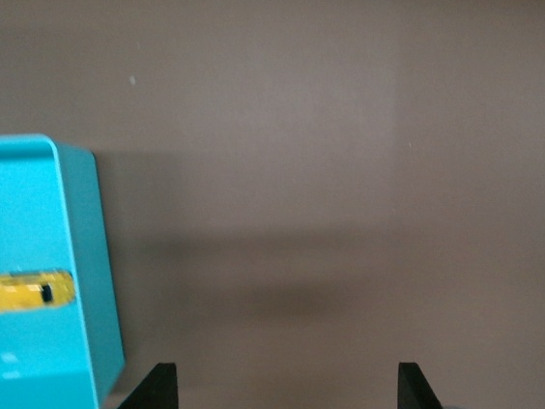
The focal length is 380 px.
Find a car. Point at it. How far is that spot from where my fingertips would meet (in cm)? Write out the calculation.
Where the fingertips would meet: at (288, 369), depth ≈ 16.4 cm
Car: at (26, 290), depth ≈ 44.4 cm
Forward = object depth - fingertip depth = 44.4 - 16.4 = 28.0 cm
Right of the fingertips ≈ -33.1 cm
Down from the fingertips ≈ 1.3 cm
Straight-line distance = √(forward² + right² + down²) = √(28.0² + (-33.1)² + 1.3²) = 43.4 cm
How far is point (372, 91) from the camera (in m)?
0.481
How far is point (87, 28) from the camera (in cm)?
43.6
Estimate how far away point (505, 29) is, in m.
0.481
